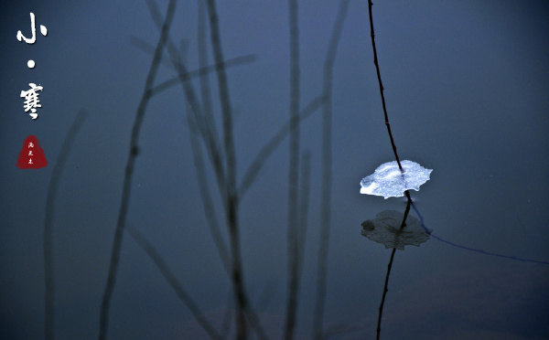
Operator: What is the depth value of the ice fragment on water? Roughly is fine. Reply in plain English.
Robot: Relative to the camera, the ice fragment on water sits at a depth of 71 cm.
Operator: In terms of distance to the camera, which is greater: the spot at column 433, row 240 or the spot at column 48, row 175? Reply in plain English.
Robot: When the spot at column 433, row 240 and the spot at column 48, row 175 are compared by camera distance, the farther is the spot at column 48, row 175.
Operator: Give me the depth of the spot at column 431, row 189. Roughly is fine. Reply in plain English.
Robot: The image puts the spot at column 431, row 189 at a depth of 72 cm.
